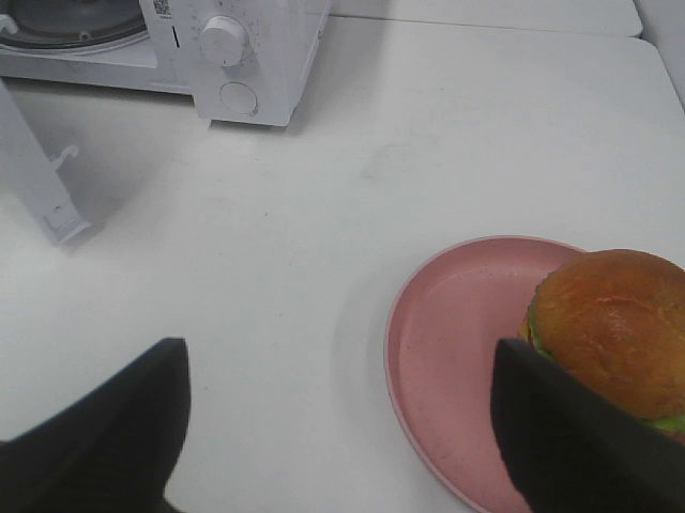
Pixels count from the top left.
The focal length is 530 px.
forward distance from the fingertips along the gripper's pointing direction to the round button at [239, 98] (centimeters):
41.8
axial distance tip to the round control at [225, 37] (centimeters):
36.9
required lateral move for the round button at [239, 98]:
left
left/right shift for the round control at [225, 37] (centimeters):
8.8 left
